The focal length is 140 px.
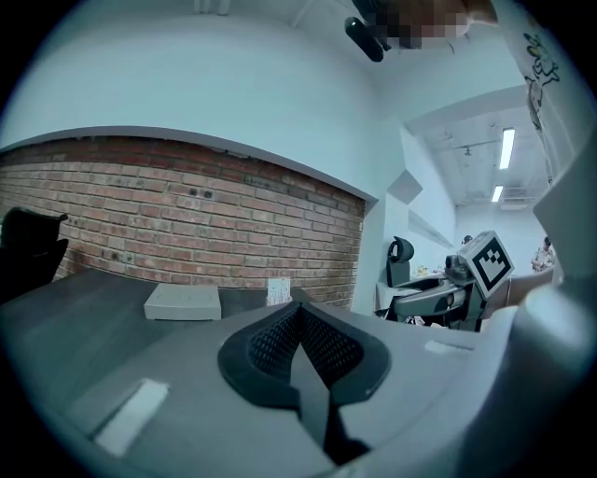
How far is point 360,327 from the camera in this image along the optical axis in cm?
6.6

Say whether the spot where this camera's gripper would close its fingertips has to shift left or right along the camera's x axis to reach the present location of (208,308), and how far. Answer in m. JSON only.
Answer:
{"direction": "left", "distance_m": 0.292}

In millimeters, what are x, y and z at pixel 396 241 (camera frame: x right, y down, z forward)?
(631, 27, 817)

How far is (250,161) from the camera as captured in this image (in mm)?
648

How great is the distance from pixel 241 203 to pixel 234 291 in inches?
16.87

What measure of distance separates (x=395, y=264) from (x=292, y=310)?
893mm

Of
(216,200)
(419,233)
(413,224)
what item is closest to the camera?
(216,200)

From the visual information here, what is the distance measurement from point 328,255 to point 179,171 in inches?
37.37

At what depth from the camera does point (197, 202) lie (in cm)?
55.1

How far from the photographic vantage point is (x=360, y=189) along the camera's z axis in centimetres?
83.3

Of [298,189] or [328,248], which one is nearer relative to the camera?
[298,189]

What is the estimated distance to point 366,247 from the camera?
3.307 feet

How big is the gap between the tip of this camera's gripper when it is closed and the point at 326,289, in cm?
87.5

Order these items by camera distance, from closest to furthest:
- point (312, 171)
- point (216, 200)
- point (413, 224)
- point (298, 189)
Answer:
point (216, 200) < point (312, 171) < point (298, 189) < point (413, 224)

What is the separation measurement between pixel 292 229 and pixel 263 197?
0.231 m

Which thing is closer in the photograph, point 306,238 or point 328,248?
point 306,238

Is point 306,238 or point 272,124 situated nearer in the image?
point 272,124

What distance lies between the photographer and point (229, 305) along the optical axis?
48.5cm

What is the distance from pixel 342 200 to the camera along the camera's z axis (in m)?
0.941

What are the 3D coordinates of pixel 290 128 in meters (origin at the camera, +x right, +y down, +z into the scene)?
(-0.048, -0.537, 0.594)

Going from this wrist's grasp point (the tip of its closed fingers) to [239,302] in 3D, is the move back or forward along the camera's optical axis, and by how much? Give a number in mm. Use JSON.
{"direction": "forward", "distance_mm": 422}

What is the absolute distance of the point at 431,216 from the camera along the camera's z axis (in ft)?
5.214

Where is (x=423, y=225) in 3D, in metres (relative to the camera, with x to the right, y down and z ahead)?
(1.684, -0.160, 1.557)

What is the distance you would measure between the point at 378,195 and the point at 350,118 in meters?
0.593

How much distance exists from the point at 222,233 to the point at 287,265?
0.380m

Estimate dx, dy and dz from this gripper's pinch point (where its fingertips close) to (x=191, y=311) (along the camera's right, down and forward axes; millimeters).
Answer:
(-336, 171, 224)

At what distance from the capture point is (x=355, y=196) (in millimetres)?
1002
